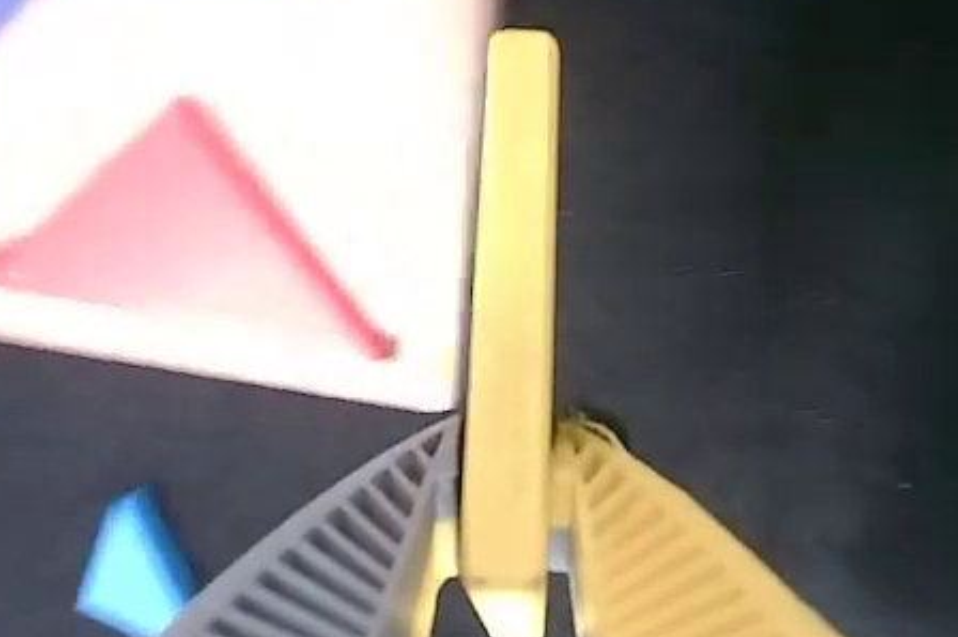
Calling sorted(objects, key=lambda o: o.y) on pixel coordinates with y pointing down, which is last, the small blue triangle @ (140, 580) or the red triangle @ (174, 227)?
The small blue triangle
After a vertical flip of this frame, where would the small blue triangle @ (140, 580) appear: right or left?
Left
